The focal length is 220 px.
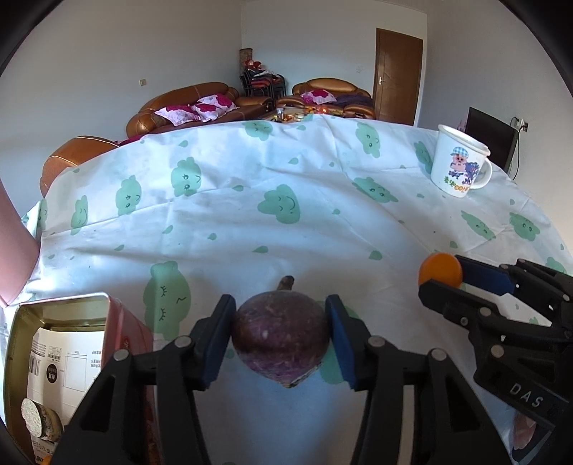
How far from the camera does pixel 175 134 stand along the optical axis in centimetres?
27.0

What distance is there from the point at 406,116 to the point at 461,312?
176.13 inches

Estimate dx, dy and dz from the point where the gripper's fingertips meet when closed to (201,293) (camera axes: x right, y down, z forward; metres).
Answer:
(-0.059, 0.002, 0.025)

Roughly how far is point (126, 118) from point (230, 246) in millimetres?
2743

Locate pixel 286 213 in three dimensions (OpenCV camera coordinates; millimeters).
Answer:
(6, -32, 225)

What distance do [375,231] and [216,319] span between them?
16.5cm

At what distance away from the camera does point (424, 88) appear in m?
2.541

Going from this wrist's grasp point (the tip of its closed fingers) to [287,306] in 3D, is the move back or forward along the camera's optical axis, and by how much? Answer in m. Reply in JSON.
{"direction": "back", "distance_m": 0.034}

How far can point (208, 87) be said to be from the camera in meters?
2.490

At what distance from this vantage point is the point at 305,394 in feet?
0.344

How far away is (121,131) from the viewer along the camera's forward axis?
1744 mm

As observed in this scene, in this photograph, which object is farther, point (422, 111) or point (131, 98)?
point (422, 111)

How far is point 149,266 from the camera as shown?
0.172 meters

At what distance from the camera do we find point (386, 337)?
12.7 cm

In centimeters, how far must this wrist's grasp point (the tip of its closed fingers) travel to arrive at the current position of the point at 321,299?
3.6

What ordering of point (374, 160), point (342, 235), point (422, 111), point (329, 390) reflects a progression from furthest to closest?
1. point (422, 111)
2. point (374, 160)
3. point (342, 235)
4. point (329, 390)

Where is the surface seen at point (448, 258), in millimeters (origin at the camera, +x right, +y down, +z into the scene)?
(113, 9, 115)

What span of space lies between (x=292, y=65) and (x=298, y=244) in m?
4.450

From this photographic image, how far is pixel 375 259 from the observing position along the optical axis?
0.582 ft

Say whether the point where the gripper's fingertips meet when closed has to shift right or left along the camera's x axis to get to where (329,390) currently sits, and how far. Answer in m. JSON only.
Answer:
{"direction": "right", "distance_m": 0.029}

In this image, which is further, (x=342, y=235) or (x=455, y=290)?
(x=342, y=235)

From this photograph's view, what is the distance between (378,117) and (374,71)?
3.093ft

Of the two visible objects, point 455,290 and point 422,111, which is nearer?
point 455,290

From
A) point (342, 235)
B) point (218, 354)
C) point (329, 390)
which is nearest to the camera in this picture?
point (218, 354)

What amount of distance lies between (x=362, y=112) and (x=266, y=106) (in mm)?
1454

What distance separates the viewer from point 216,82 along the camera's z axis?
8.676 feet

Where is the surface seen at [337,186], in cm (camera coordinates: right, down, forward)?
(6.8, -6.9, 24.8)
